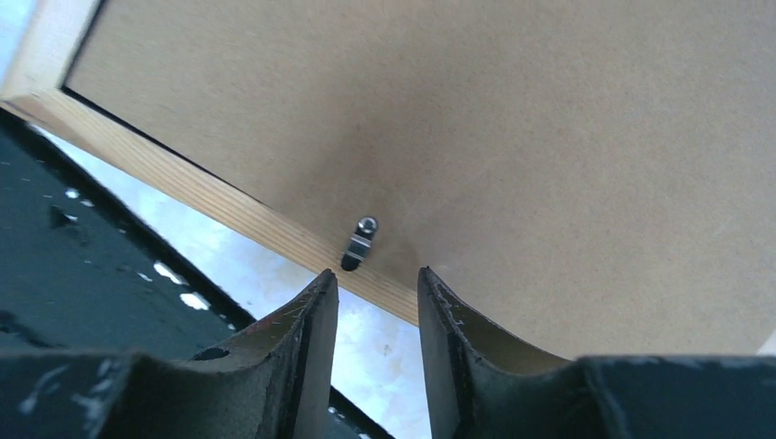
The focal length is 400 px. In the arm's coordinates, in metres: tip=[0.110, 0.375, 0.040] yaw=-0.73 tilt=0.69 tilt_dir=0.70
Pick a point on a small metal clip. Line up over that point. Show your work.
Small metal clip: at (359, 244)
Where the gripper would land: (374, 265)
Gap right in the picture: about -0.007 m
Gap up in the picture: about 0.009 m
Picture right, in the arm's axes = (cos(yaw), sin(yaw)) = (cos(-0.73), sin(-0.73)) = (0.745, -0.667)
Picture up, in the arm's axes = (-sin(yaw), cos(yaw)) = (0.667, 0.745)
Move = gap right * picture right + gap up * picture up = -0.007 * (0.745, -0.667) + 0.009 * (0.667, 0.745) = (0.001, 0.011) m
Goal = tip + move = (0.110, 0.375) + (0.001, 0.011) = (0.111, 0.386) m
Distance to move = sqrt(0.001^2 + 0.011^2) = 0.011 m
Lined up before the move (within 0.02 m)? 0.011 < 0.02, so yes
